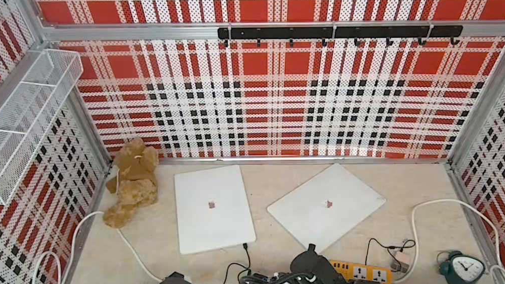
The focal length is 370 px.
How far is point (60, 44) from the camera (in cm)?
94.6
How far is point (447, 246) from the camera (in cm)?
102.1
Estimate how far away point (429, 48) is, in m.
0.98
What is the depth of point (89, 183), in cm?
119.4
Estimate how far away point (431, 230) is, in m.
1.06
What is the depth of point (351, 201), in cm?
112.2
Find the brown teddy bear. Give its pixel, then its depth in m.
(135, 184), 0.971 m
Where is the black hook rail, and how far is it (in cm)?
(325, 33), 89.6 cm
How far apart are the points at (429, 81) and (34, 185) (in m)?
1.09
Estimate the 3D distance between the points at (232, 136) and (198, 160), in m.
0.16
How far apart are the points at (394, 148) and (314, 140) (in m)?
0.28
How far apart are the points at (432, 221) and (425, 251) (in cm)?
11.4
